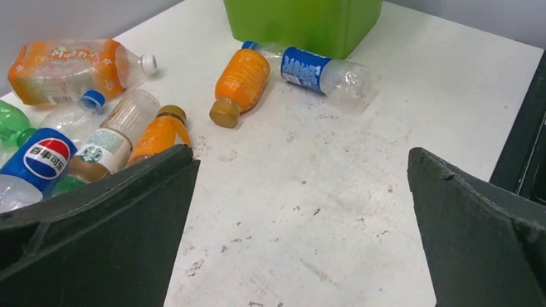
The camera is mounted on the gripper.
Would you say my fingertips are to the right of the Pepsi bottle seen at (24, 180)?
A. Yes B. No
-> A. Yes
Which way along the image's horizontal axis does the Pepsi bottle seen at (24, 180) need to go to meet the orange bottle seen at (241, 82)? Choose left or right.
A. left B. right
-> B. right
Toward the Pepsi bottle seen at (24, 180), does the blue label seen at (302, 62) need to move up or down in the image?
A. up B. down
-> B. down
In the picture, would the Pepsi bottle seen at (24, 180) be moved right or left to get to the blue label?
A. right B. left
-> A. right
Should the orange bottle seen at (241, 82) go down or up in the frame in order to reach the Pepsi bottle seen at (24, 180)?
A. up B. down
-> B. down
